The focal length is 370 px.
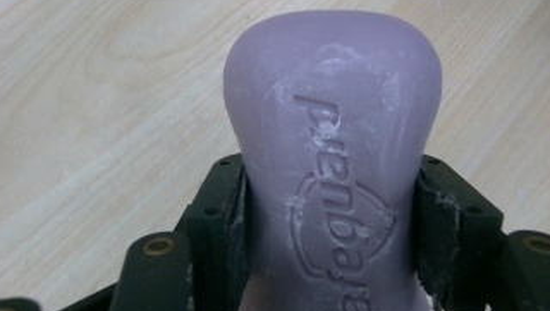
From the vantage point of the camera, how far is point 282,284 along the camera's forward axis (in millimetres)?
80

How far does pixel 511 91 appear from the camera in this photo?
18.2 cm

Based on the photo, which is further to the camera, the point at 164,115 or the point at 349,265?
the point at 164,115

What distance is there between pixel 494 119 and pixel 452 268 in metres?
0.137

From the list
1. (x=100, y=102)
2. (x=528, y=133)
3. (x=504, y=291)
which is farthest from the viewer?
(x=528, y=133)

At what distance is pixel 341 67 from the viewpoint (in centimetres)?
7.0

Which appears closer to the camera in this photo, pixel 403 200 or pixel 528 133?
pixel 403 200

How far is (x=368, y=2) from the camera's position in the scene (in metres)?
0.182

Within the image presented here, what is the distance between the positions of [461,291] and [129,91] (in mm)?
140

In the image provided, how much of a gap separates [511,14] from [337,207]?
0.185 metres

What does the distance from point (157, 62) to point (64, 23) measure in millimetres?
41

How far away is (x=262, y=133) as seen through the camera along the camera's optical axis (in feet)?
0.255

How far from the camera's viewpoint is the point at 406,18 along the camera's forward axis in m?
0.183

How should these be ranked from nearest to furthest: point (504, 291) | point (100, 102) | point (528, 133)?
point (504, 291), point (100, 102), point (528, 133)

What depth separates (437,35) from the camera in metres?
0.183

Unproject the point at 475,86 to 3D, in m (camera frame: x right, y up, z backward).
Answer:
(0.100, 0.034, -0.180)

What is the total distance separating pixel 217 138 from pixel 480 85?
132 millimetres

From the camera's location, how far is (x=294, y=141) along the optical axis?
75mm

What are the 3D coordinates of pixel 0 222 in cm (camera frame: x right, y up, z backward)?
(-10.1, -2.5, -14.2)

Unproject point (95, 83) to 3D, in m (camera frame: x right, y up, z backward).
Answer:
(-0.073, 0.030, -0.156)

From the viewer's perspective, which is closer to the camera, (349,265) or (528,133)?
(349,265)

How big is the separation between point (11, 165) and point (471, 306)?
160 millimetres

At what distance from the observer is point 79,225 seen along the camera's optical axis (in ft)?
0.475
